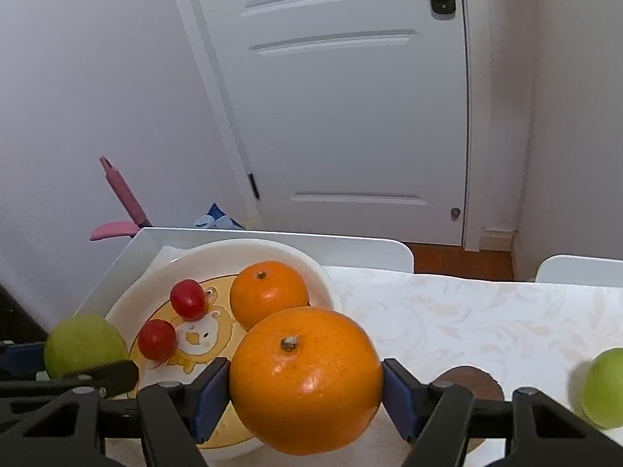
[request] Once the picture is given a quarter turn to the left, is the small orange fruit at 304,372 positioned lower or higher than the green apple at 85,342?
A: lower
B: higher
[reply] B
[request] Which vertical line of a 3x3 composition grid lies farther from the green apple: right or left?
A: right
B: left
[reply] A
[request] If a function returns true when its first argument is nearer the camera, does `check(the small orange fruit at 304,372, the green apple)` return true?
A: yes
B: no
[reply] A
